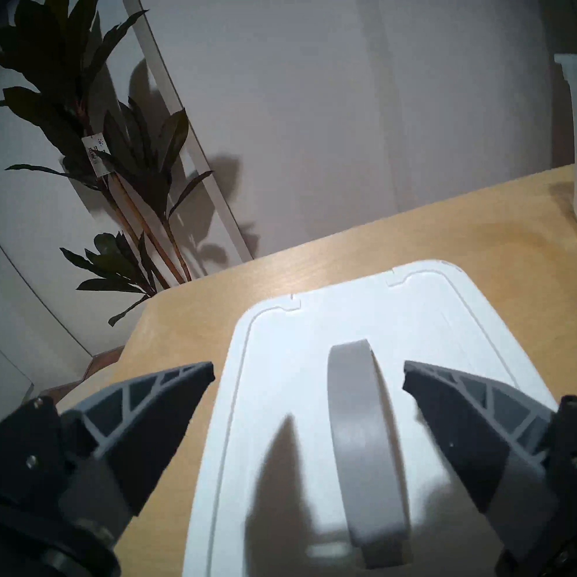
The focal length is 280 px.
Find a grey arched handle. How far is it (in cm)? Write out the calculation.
Location: (364, 423)
Edge pixels: (334, 461), (397, 449)
Apparent span = √((397 - 334)² + (461 - 449)²) = 64 px
Actual span ≈ 2.6 cm
Distance from the camera = focal length · actual span / apparent span = 280 · 2.6 / 64 = 11.4 cm
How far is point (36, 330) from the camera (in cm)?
139.7
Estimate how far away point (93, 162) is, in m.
0.736
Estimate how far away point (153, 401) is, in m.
0.074
